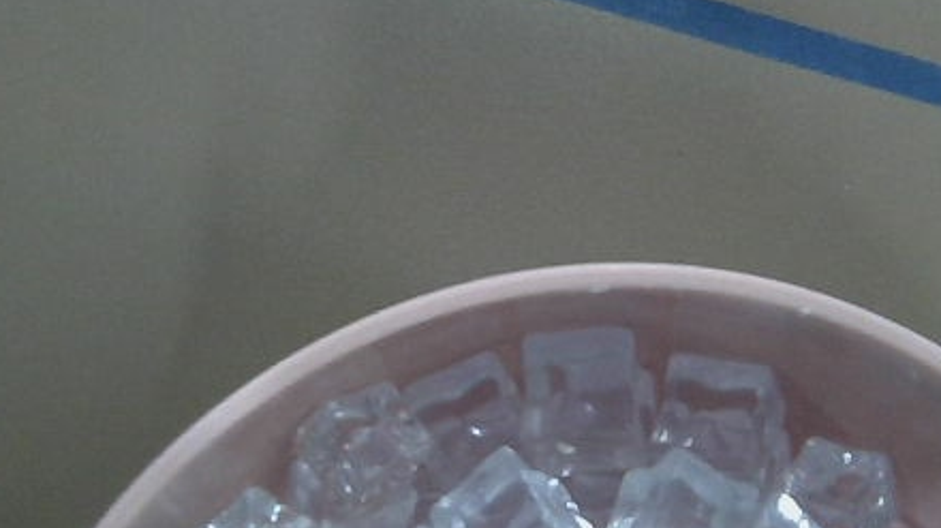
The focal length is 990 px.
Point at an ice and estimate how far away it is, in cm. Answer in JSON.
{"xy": [721, 413], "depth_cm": 20.1}
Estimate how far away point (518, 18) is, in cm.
24.4
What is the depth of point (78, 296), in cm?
24.1
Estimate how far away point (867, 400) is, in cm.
18.6
